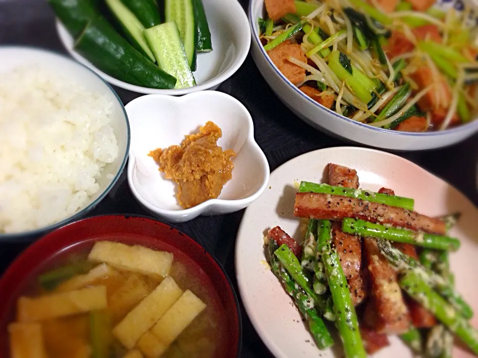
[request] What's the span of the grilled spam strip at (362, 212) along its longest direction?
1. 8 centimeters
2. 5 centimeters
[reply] 1
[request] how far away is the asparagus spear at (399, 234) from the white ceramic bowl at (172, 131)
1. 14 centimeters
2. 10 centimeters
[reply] 1
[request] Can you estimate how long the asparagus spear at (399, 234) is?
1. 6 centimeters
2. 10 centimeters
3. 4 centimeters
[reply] 1
